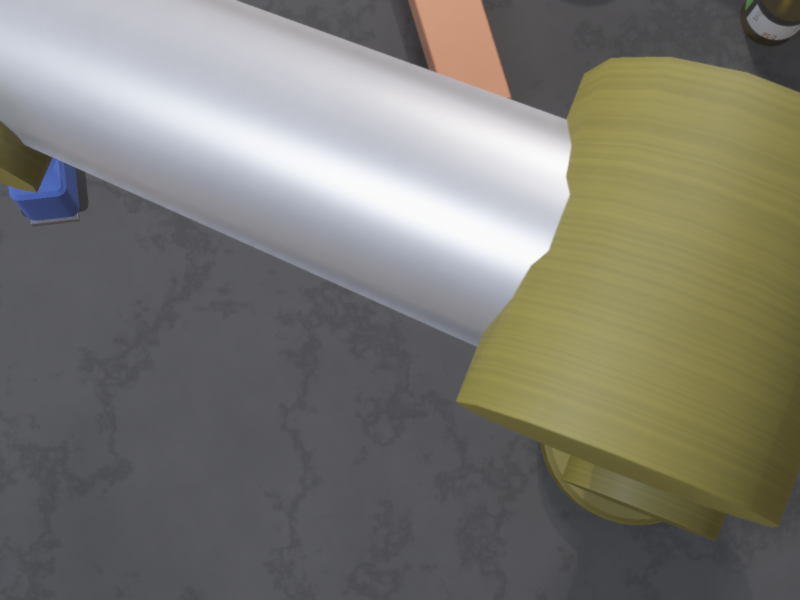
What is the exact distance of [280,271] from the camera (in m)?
0.90

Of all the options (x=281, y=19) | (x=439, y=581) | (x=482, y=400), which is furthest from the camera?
(x=439, y=581)

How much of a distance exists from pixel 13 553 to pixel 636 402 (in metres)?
0.67

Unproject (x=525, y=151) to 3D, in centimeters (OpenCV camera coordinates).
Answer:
(3.5, -4.2, 35.6)

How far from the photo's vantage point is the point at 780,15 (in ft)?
2.82

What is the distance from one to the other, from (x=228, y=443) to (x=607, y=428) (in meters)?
0.60

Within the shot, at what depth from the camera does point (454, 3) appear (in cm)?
88.0

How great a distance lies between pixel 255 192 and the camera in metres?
0.38

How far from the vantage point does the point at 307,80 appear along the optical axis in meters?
0.38

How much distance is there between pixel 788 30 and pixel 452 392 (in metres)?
0.34

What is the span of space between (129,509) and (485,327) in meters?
0.58

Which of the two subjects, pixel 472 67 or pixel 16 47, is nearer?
pixel 16 47

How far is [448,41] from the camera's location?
34.52 inches

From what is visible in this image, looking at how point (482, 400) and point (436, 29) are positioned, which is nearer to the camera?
point (482, 400)

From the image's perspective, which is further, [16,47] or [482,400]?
[16,47]

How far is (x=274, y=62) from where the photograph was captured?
38.6 cm

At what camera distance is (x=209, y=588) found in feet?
2.87

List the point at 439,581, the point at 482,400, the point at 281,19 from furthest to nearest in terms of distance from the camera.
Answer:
the point at 439,581, the point at 281,19, the point at 482,400

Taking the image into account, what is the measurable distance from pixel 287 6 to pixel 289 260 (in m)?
0.56

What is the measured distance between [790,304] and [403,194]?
110mm

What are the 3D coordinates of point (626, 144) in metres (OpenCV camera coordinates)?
(0.060, -0.041, 0.336)

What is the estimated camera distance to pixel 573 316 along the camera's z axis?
12.91 inches

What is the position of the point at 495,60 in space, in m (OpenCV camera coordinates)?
(0.066, -0.165, 0.875)
